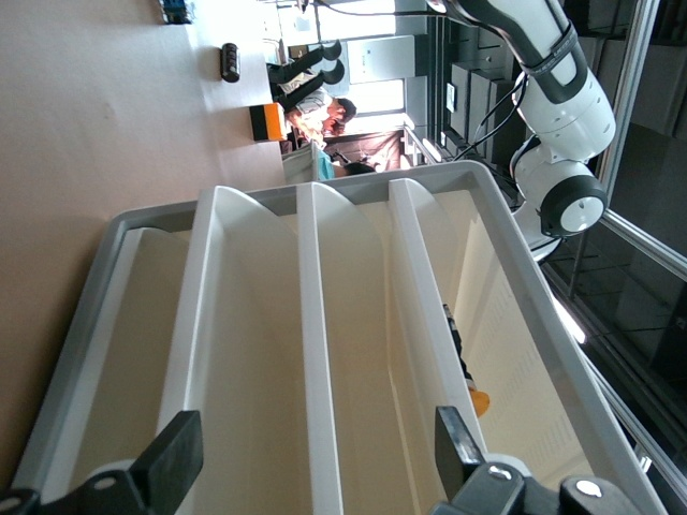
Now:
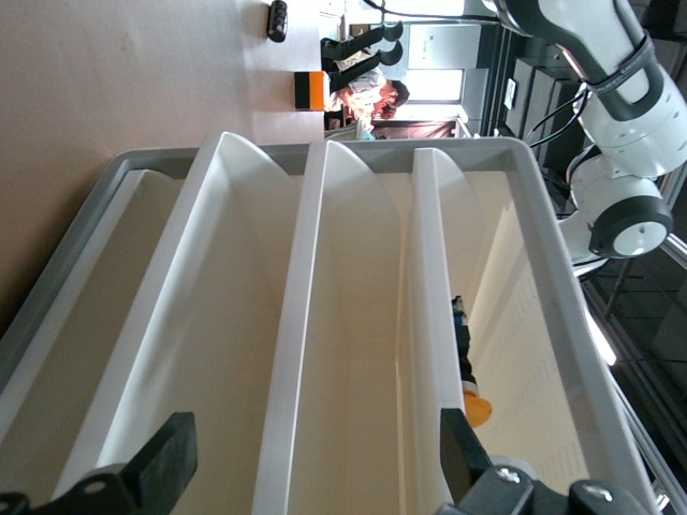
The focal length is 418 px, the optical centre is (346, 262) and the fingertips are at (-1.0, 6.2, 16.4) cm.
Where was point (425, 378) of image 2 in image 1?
[434, 381]
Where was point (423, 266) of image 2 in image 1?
[415, 285]
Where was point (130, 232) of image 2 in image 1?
[138, 288]
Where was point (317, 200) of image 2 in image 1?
[313, 238]
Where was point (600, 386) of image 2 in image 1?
[576, 365]
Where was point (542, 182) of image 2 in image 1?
[500, 193]
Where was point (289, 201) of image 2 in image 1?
[281, 240]
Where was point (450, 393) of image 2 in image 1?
[458, 391]
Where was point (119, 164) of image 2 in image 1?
[117, 226]
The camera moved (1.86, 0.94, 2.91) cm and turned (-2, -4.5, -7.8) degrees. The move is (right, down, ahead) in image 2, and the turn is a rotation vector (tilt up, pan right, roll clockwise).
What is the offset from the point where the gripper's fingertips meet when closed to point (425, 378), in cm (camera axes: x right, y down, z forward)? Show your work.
Match in image 1: (434, 381)
Lens distortion: small
Without the rotation = (434, 381) rotated by (2, 4.5, 7.8) degrees = (451, 381)
Disparity in x = 451 - 425 = 26 px
Pixels from centre = 451 - 346 = 105 px
Depth = (focal length · move right - pixels from centre · move ahead) / disparity = (418 · 1.86 - 105 · 2.91) / 26 = (777.48 - 305.55) / 26 = 471.93 / 26 = 18.2 cm
Right of the camera = (x - centre x) · depth / focal length = (425 - 346) · 18.2 / 418 = 3.4 cm
Down from the camera = (y - centre y) · depth / focal length = (378 - 262) · 18.2 / 418 = 5.1 cm
From the fingertips = (right, down, depth) - fingertips = (3.4, 5.1, 18.2) - (-1.0, 6.2, 16.4) = (4.4, -1.1, 1.8) cm
Is that point where the fingertips would close? no
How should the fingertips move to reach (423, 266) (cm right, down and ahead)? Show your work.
Match in image 1: (415, 285)
Lens distortion: small
Without the rotation = (415, 285) rotated by (2, 4.5, 7.8) degrees = (446, 282)
Disparity in x = 446 - 423 = 23 px
Pixels from centre = 446 - 346 = 100 px
Depth = (focal length · move right - pixels from centre · move ahead) / disparity = (418 · 1.86 - 100 · 2.91) / 23 = (777.48 - 291) / 23 = 486.48 / 23 = 21.2 cm
Right of the camera = (x - centre x) · depth / focal length = (423 - 346) · 21.2 / 418 = 3.9 cm
Down from the camera = (y - centre y) · depth / focal length = (266 - 262) · 21.2 / 418 = 0.2 cm
From the fingertips = (right, down, depth) - fingertips = (3.9, 0.2, 21.2) - (-1.0, 6.2, 16.4) = (4.9, -6.0, 4.8) cm
Is that point where the fingertips would close? no
